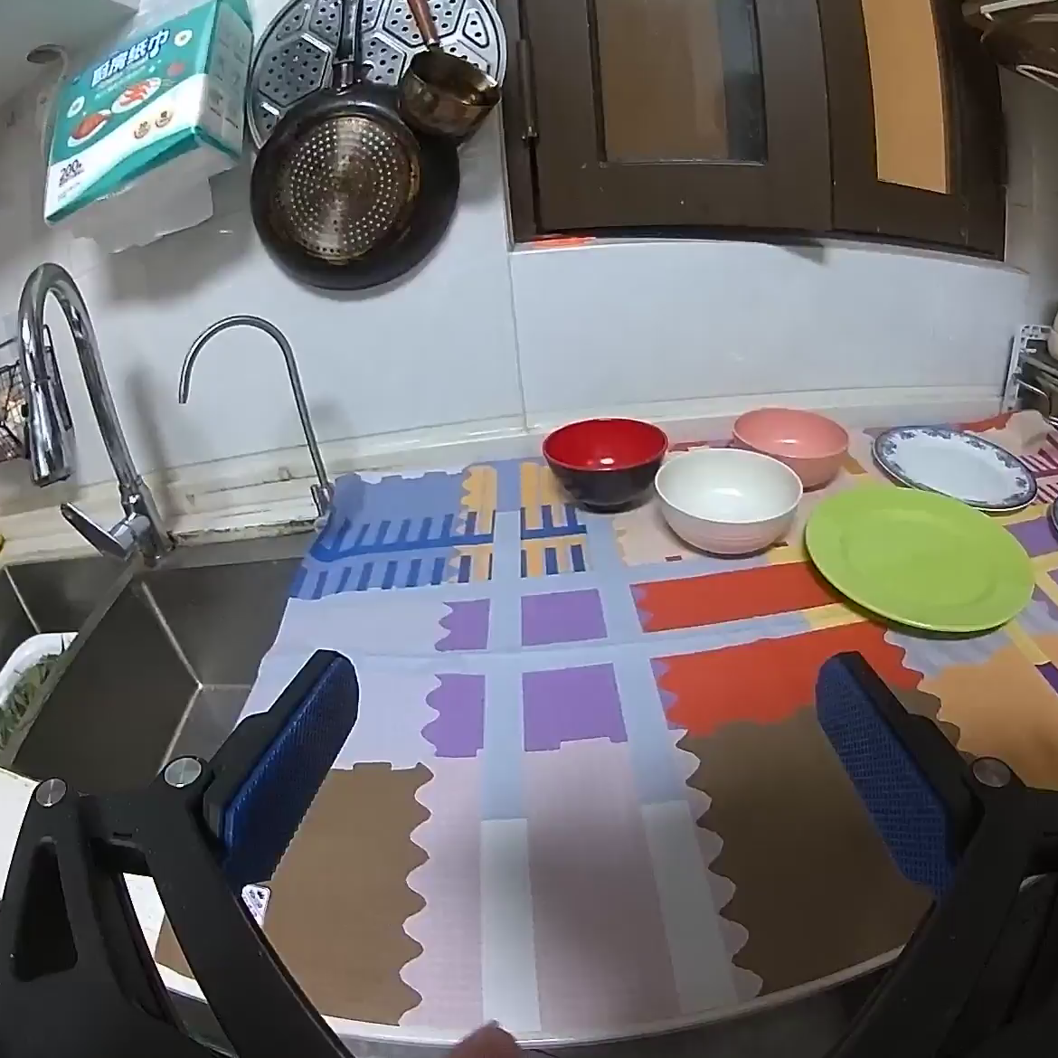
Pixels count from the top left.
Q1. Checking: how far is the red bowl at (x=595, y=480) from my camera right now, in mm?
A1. About 491 mm

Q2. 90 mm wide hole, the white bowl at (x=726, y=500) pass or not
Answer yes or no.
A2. No

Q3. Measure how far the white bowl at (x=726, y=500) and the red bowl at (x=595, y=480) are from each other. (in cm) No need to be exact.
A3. About 13 cm

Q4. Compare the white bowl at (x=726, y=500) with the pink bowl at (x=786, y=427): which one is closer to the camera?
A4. The white bowl

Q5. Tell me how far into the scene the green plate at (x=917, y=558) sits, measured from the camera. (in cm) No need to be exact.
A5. About 43 cm

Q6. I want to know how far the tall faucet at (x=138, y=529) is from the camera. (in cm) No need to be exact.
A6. About 49 cm

